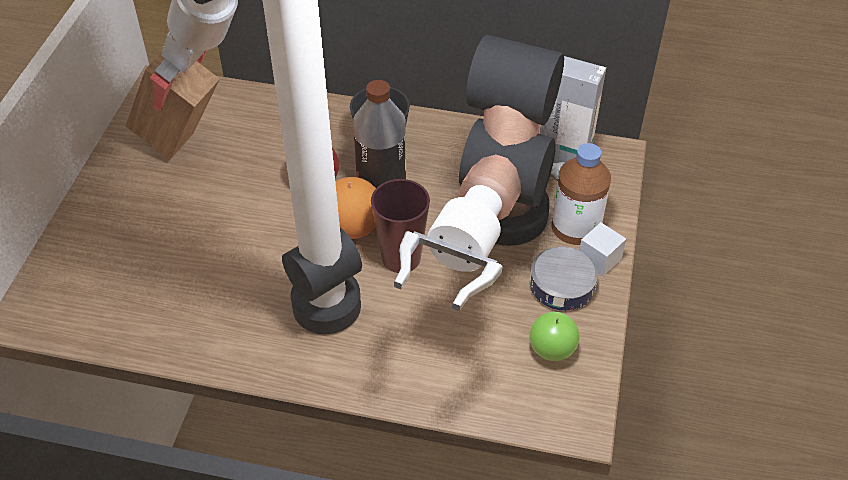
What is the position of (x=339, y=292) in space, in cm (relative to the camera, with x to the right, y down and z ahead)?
(-10.4, 6.5, 125.7)

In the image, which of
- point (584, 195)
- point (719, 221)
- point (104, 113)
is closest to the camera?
point (584, 195)

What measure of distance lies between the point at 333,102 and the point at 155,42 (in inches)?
58.01

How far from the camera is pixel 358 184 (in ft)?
4.412

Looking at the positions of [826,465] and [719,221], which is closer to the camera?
[826,465]

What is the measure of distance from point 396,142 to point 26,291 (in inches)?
20.35

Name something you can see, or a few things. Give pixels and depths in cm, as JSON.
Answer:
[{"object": "can", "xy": [563, 278], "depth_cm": 129.6}, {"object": "bottle", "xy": [580, 195], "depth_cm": 130.5}]

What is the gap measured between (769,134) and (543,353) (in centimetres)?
163.7

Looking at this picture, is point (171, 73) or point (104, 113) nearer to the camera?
point (171, 73)

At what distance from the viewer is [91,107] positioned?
146.5cm

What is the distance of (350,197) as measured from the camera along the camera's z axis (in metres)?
1.330

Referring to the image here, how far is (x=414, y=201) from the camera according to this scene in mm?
1315

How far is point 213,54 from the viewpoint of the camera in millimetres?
2825

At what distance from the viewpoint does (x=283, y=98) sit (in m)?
1.015

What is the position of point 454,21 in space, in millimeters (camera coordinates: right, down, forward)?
(54, -386, 1803)

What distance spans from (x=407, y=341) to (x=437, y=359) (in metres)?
0.046

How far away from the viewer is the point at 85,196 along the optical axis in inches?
56.36

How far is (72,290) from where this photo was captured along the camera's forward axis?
1.323m
